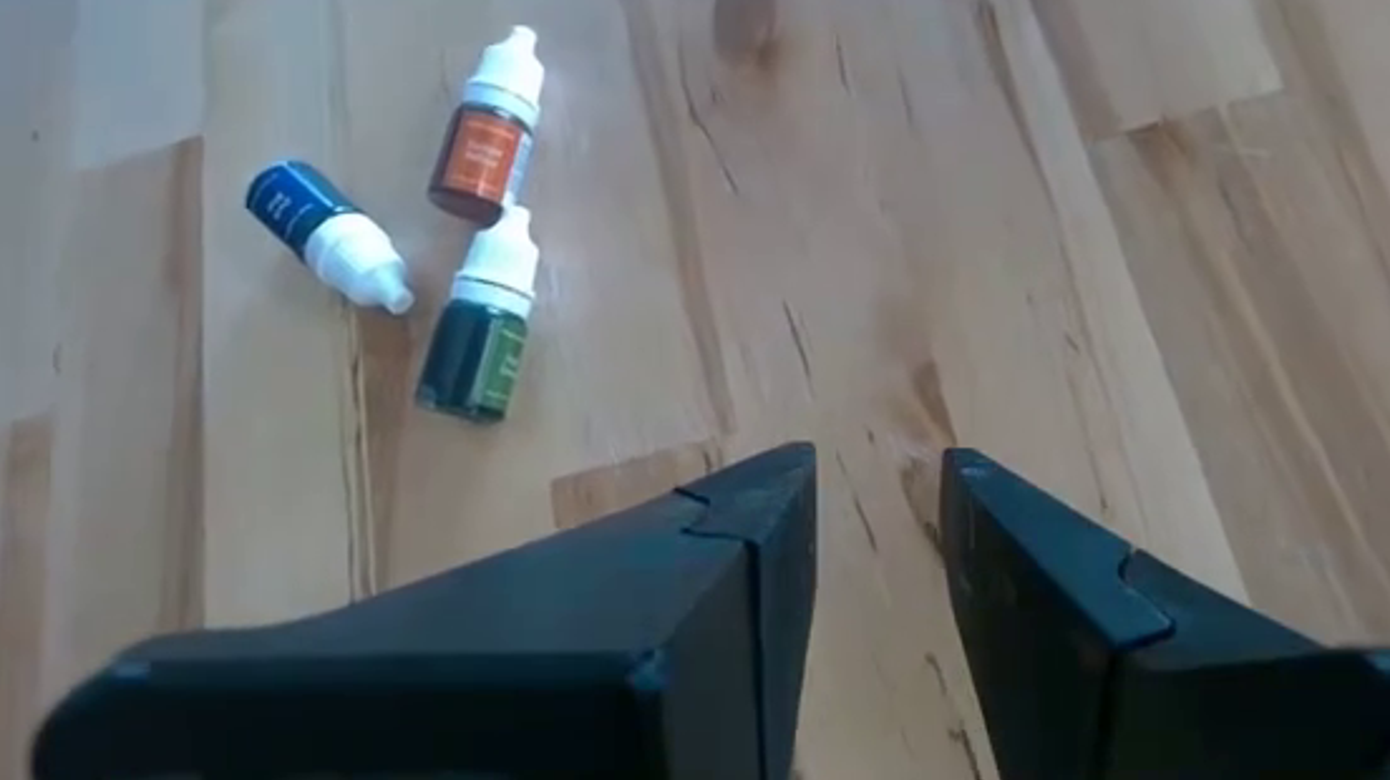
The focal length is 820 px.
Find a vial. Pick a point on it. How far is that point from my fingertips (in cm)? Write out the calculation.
Where the fingertips would meet: pixel (888, 480), depth ≈ 10.9 cm
Vial: pixel (479, 174), depth ≈ 18.7 cm
Ahead = object depth - fingertip depth = 18.7 - 10.9 = 7.8 cm
Right of the fingertips ≈ -8.6 cm
Down from the fingertips ≈ -5.7 cm
Distance = √(ahead² + right² + down²) = √(7.8² + (-8.6)² + (-5.7)²) = 12.9 cm
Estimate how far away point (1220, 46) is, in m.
0.180
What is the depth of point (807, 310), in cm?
18.2
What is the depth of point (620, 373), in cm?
18.5
